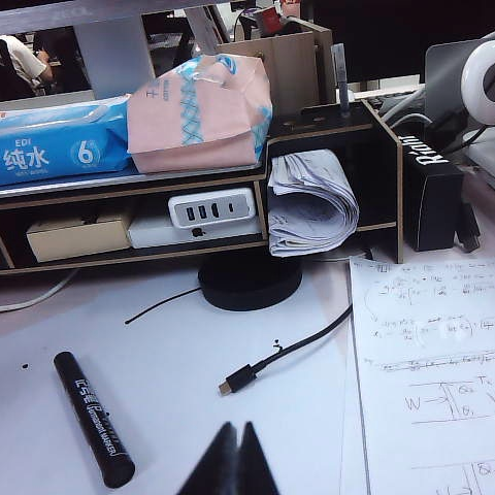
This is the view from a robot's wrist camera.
The arm's lateral step to align the jaws with the written sheet seen at 476,362 is 138 millimeters right.
The charger seen at 213,208 lies roughly 345 millimeters from the fingertips.
The distance separating the pink pack seen at 197,114 from the fingertips is 342 millimeters.
The forward offset of the written sheet seen at 476,362 from the gripper's fingertips along the approach axis is 178 millimeters.
